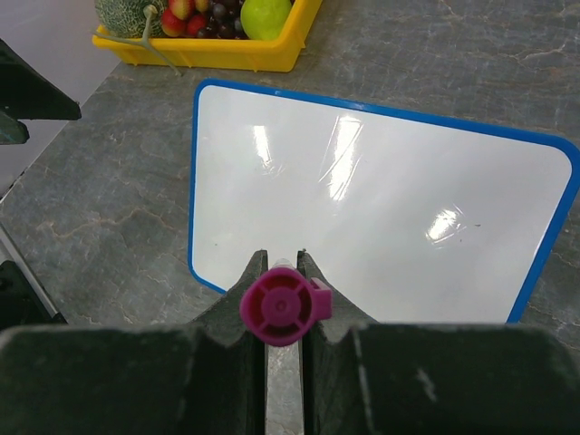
What is the depth value of the point at (39, 376)? [millimetres] Answer: 32
Distance of the point at (160, 24) relative to the point at (541, 293)? [millimetres] Answer: 607
Between the point at (277, 376) and the point at (507, 94), what's the distance? [millimetres] Answer: 379
